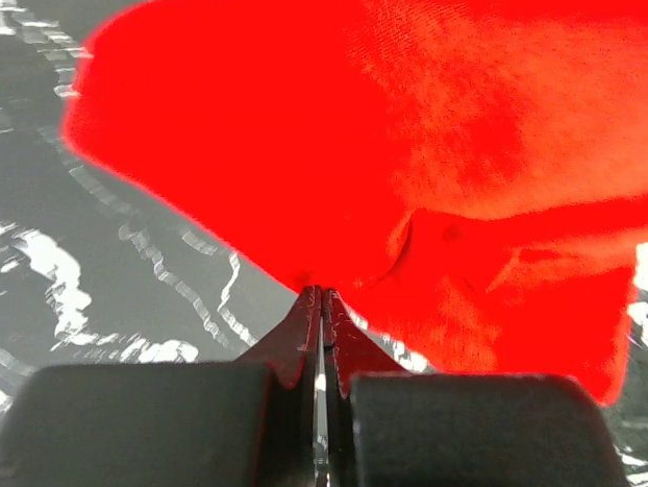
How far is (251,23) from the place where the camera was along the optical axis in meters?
0.12

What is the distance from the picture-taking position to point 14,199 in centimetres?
16.5

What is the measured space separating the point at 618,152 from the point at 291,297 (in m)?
0.13

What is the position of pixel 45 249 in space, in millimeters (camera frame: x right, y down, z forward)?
(-123, 3, 179)

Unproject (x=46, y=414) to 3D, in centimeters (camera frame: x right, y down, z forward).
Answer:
(-2.2, 1.3, 3.1)

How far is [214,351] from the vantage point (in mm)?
207

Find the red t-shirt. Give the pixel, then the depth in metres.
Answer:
(410, 150), 0.137 metres

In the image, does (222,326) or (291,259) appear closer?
(291,259)

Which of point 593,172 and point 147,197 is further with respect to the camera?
point 147,197

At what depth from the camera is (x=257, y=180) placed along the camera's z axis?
147 mm

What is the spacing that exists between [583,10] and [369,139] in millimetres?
69

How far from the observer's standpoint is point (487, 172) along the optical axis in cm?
13.7

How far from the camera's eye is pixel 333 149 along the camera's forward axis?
139 mm

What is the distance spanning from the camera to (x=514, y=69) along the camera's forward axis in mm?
122

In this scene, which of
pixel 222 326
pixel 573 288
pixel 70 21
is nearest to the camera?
pixel 70 21

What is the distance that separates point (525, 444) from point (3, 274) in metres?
0.23

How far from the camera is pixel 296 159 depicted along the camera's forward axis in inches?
5.59

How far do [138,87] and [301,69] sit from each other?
5.5 centimetres
